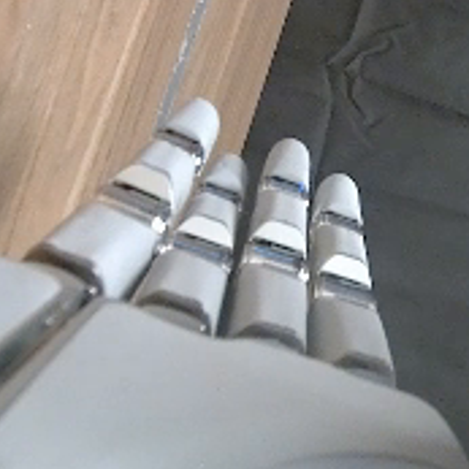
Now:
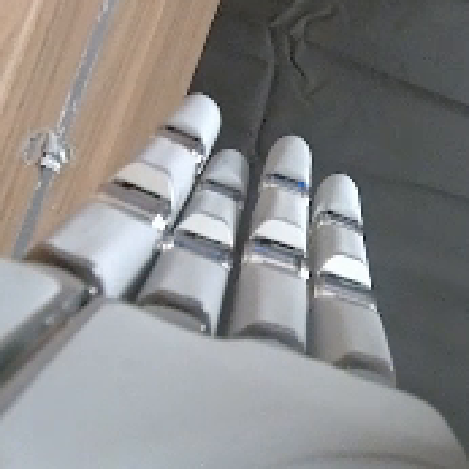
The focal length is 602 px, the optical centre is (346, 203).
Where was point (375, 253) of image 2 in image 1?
[435, 286]
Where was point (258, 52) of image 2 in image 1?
[316, 90]
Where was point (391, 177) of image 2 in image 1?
[448, 208]
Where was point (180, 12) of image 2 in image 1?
[243, 56]
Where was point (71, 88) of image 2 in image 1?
[149, 137]
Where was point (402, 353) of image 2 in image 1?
[465, 389]
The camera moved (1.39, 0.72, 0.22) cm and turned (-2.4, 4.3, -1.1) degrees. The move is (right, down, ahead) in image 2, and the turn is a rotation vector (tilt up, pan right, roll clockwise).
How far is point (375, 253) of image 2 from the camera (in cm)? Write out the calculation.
Match in image 1: (435, 286)
Lens distortion: small, but non-square pixels can throw off triangulation
Estimated depth ≈ 63.3 cm
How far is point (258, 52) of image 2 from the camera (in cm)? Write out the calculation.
Match in image 1: (316, 90)
Lens distortion: small, but non-square pixels can throw off triangulation
Estimated depth ≈ 62.7 cm
